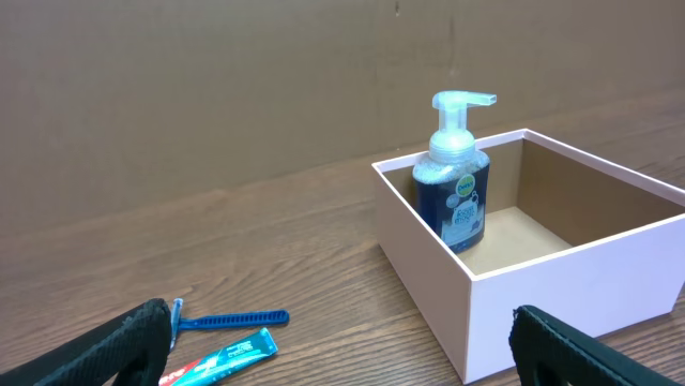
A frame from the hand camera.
1. Say whether the arm needs to shift left or right to align with the toothpaste.
left
2. Where does the toothpaste lie vertically with respect to the gripper's line of approach, according to the wrist camera? A rough figure will do. Write numbers in words.
down seventeen centimetres
3. Operator check: the box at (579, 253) left or right of TCP?
right
4. Along the line the hand is pointing, how far ahead of the fingertips does the box lie? A rough figure will do. Write numbers in words.
ten centimetres
5. To center the gripper on the bottle, go left or right?
right
